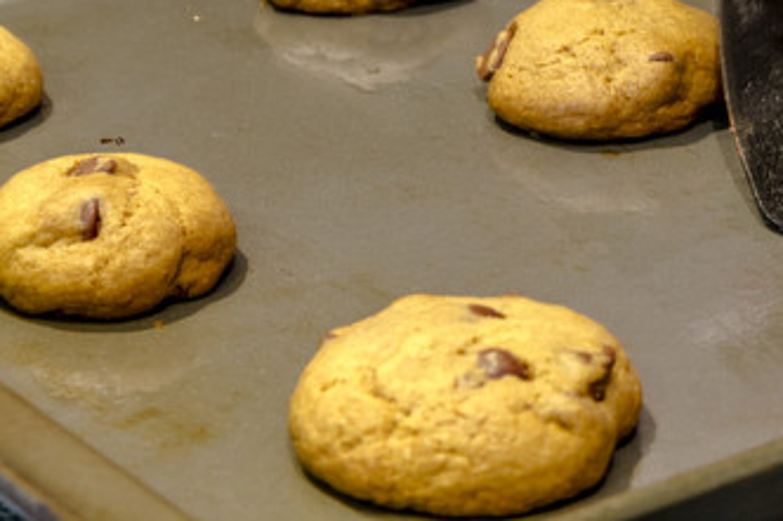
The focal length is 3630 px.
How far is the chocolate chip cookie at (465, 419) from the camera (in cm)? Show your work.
Edges: (287, 408), (643, 408)
Physical size ≈ 6.5 cm
Size in pixels = 643 − 287 = 356 px
Depth = focal length × physical size / size in pixels = 3630 × 6.5 / 356 = 66.3 cm
